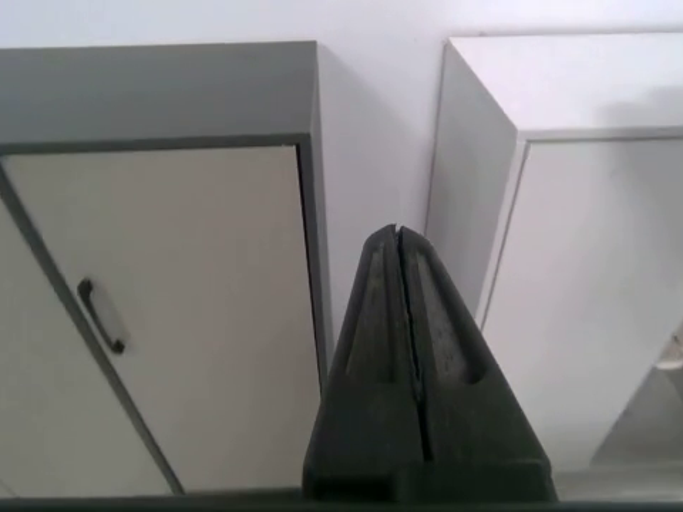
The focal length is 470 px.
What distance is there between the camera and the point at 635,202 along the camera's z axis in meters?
0.403

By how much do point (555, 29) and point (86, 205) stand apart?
55.8cm

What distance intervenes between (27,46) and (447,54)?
0.494 metres

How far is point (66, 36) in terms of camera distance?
550 millimetres

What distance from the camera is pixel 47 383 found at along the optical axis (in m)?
0.538

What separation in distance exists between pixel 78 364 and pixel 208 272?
211 mm

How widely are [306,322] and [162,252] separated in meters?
0.159

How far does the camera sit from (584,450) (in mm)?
703

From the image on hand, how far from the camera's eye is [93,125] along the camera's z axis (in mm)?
379

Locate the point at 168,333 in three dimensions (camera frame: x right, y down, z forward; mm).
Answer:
(-181, 82, 494)

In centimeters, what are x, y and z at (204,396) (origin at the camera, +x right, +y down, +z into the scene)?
(-16.6, 17.1, 56.8)

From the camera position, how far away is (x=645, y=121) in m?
0.364

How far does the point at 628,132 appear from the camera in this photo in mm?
359

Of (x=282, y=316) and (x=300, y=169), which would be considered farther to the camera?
(x=282, y=316)

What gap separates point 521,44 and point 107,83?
44.7cm

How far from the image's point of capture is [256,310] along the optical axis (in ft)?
1.566

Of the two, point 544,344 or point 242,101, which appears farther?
point 544,344

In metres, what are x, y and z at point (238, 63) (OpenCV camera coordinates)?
(-0.108, -0.204, 0.497)

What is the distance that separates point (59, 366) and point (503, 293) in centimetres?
48.6

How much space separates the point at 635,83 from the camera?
42.9 centimetres

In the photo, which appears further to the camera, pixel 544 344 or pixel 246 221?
pixel 544 344
